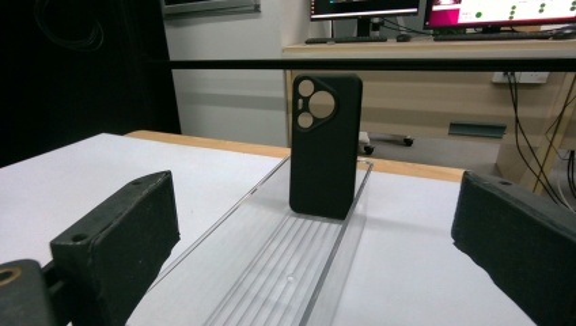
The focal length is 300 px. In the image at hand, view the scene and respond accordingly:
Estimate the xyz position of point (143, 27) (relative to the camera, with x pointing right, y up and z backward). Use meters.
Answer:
(-0.731, 0.686, -1.490)

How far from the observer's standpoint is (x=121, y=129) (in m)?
1.658

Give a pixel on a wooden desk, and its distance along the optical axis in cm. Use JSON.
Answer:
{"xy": [435, 102], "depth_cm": 133.8}

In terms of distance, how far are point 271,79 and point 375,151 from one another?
94.3 cm

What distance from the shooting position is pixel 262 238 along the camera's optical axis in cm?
31.1

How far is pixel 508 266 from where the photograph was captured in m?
0.072

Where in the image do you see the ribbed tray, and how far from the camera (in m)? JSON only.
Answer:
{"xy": [292, 265], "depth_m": 0.285}

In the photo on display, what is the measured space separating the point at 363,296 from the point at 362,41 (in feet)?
5.164

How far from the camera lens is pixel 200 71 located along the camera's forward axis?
69.59 inches

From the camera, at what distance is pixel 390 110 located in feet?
4.717

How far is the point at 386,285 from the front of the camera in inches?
10.20

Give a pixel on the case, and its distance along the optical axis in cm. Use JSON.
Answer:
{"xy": [324, 146], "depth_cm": 33.0}

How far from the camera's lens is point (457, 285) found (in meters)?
0.254

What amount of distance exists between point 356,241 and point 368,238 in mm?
33

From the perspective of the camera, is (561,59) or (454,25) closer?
(561,59)

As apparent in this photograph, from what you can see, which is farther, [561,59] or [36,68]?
[36,68]

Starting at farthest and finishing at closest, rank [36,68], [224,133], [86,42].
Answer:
[224,133] > [86,42] > [36,68]

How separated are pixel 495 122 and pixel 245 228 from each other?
1392 mm

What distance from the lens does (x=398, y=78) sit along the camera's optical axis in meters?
1.358

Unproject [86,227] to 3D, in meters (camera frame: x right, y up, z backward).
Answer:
(-0.042, -0.014, -0.062)
